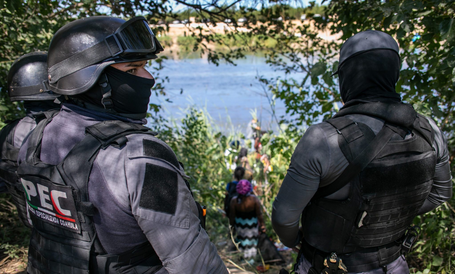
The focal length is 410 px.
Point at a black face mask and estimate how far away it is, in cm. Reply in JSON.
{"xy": [122, 93], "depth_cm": 91.5}
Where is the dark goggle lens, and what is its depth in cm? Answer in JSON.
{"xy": [138, 36], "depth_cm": 94.7}
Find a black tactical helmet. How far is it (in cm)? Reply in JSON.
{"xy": [96, 51], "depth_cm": 89.0}
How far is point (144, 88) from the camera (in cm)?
94.9
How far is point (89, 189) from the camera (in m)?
0.812
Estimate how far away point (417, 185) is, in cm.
104.4
